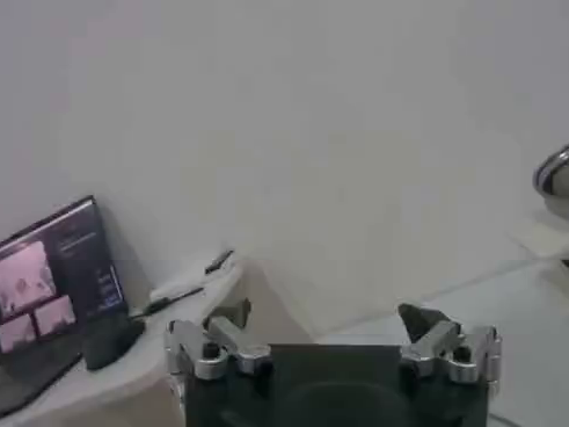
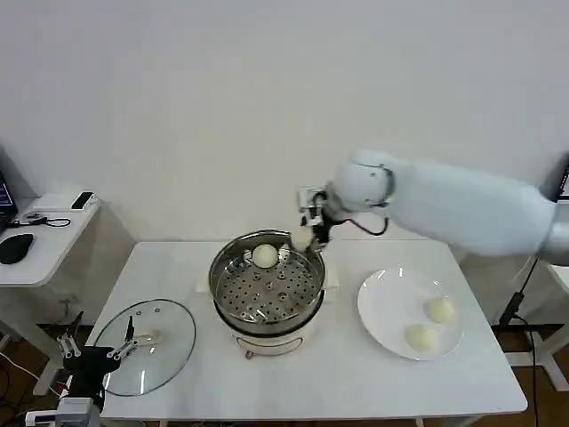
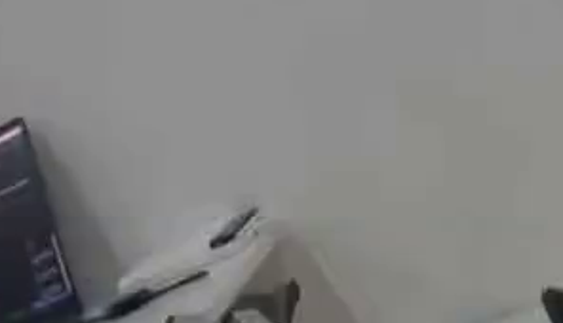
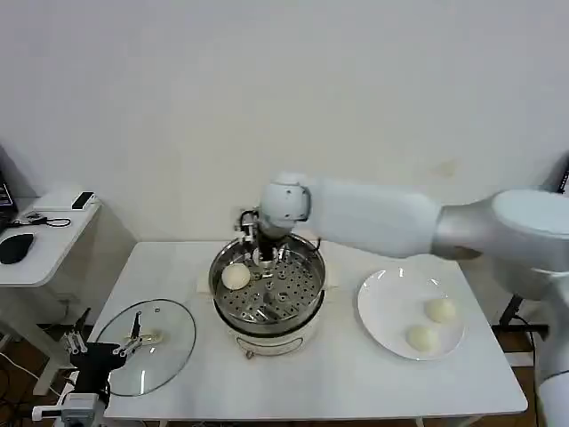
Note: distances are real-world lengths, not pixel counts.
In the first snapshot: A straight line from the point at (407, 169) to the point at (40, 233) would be 30.2in long.
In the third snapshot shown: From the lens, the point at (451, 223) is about 27.3in away.
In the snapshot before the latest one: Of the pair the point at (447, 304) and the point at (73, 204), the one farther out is the point at (73, 204).
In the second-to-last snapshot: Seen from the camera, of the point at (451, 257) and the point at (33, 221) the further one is the point at (33, 221).
